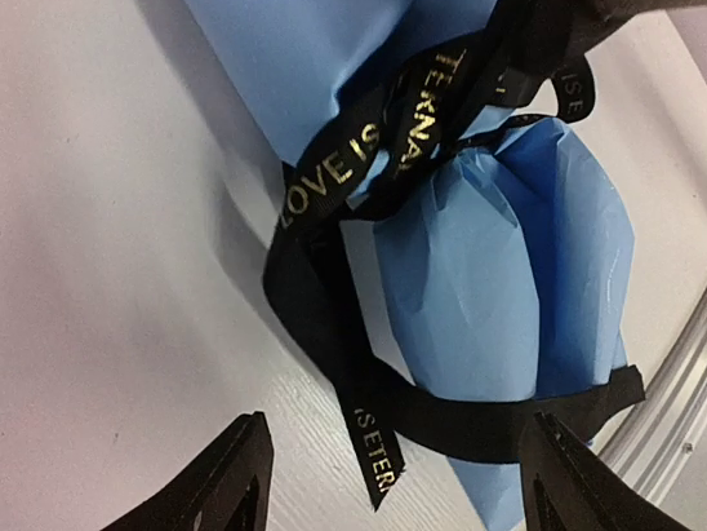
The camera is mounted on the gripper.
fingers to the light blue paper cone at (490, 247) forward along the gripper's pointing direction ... 7.1 cm
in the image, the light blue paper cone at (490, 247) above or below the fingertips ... above
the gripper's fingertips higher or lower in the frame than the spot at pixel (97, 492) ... higher
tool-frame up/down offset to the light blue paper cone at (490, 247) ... up: 1.0 cm
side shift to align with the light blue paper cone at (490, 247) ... right: 3.1 cm
